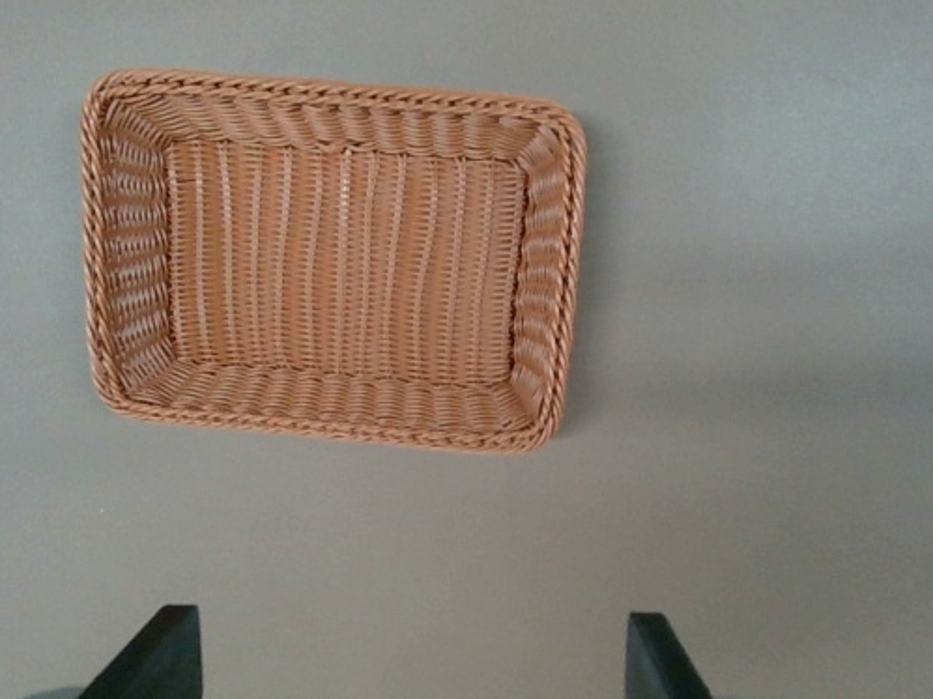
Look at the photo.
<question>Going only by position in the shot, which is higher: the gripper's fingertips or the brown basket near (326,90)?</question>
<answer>The brown basket near (326,90)</answer>
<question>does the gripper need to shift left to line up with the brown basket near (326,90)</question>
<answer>Yes</answer>
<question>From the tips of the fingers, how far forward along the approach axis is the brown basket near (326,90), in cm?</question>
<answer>34.0 cm</answer>
